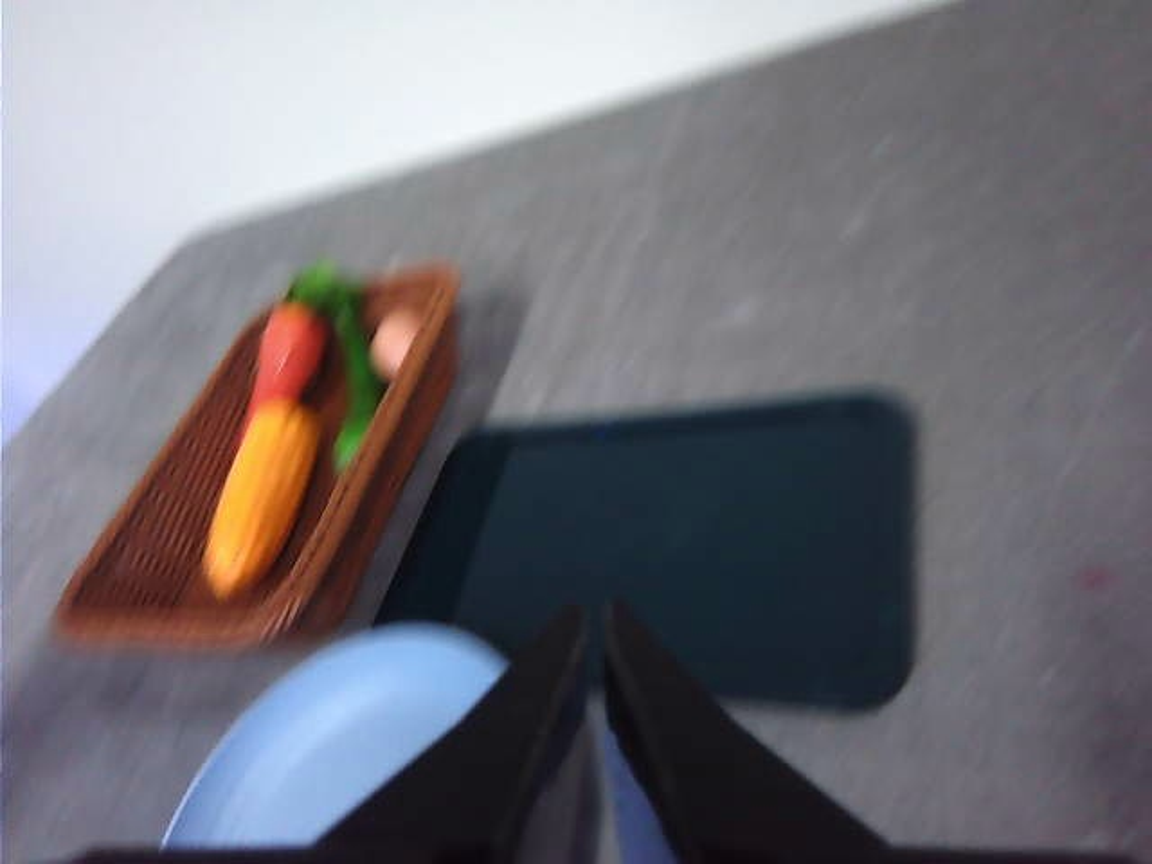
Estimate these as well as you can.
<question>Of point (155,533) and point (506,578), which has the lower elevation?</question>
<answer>point (506,578)</answer>
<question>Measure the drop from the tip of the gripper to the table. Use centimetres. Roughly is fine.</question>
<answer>about 21 centimetres</answer>
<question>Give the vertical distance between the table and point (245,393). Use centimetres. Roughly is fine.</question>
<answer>about 4 centimetres</answer>
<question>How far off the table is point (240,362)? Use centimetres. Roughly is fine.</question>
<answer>about 5 centimetres</answer>
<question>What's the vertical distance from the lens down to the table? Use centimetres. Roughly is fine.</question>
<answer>about 31 centimetres</answer>
